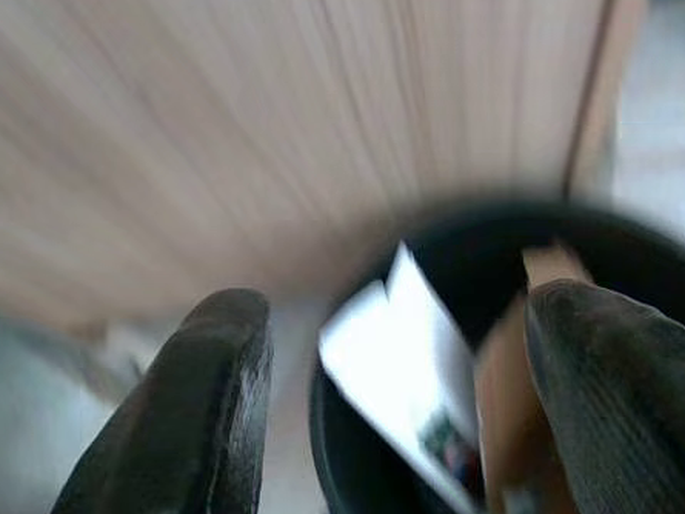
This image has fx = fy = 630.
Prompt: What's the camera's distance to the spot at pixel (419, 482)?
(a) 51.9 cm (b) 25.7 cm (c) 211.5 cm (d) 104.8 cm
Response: a

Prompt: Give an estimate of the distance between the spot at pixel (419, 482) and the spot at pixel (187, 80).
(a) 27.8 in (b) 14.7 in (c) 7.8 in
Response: b

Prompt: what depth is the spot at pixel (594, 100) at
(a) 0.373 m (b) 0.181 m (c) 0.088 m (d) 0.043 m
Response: a

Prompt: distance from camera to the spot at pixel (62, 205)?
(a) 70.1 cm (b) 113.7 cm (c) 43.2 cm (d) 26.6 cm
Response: c

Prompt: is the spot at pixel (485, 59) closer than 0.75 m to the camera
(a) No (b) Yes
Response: b

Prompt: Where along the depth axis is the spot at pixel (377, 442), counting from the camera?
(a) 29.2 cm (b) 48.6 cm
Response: b

